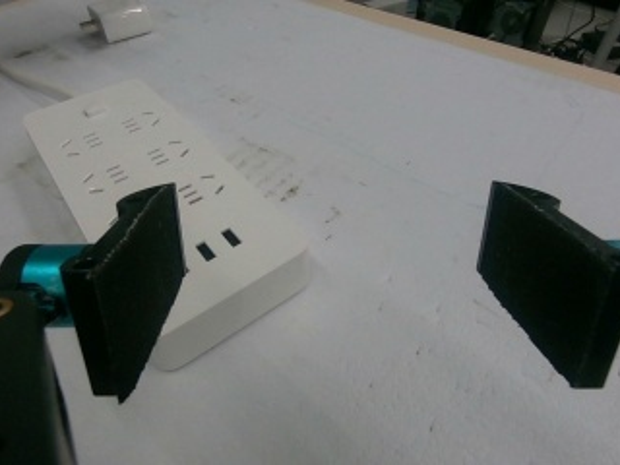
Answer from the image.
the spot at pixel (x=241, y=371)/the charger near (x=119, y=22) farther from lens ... charger near (x=119, y=22)
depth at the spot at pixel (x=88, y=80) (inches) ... 14.6
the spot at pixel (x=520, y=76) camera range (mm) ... 368
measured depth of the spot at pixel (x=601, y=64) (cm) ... 144.4
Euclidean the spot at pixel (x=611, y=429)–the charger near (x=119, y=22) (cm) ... 49.6
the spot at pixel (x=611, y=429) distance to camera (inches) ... 6.7
